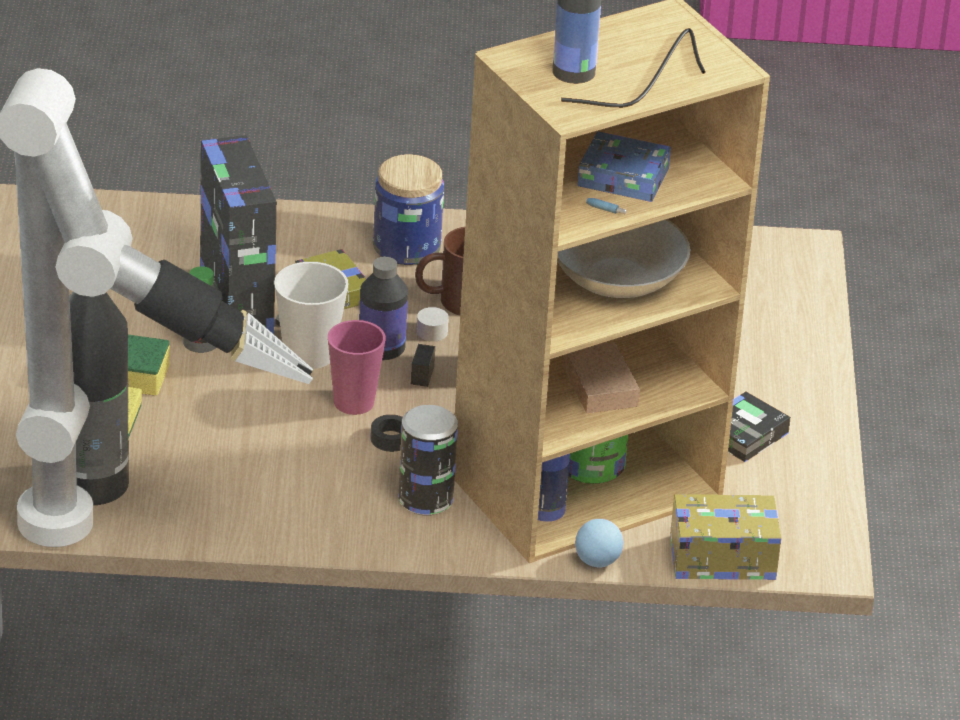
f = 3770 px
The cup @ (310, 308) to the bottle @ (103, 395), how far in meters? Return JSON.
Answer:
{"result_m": 0.36}
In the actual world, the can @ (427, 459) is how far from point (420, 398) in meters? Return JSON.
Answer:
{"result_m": 0.25}
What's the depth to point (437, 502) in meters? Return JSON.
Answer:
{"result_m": 4.48}
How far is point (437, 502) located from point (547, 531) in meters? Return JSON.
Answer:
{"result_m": 0.14}
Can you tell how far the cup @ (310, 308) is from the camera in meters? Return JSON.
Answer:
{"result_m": 4.65}
